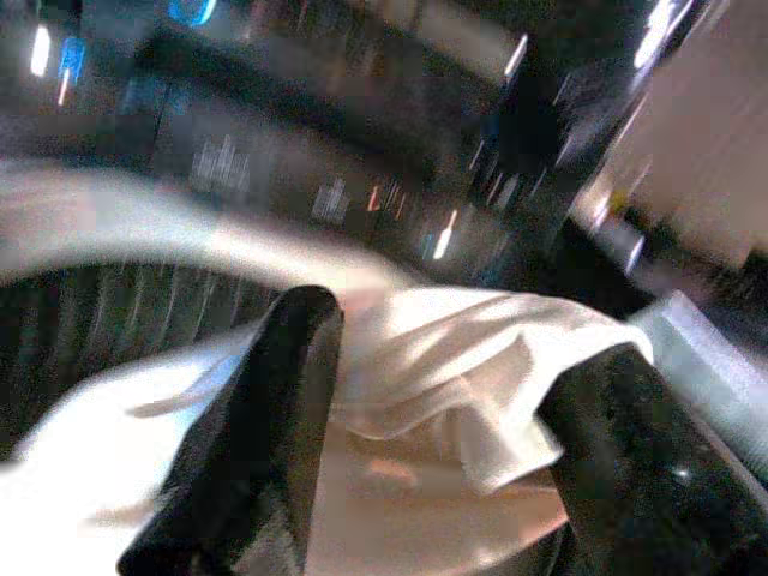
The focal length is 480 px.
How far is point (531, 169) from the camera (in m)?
0.369
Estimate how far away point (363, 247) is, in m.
0.407
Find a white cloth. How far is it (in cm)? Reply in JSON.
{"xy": [460, 360], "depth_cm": 8.1}
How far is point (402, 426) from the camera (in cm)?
8.5
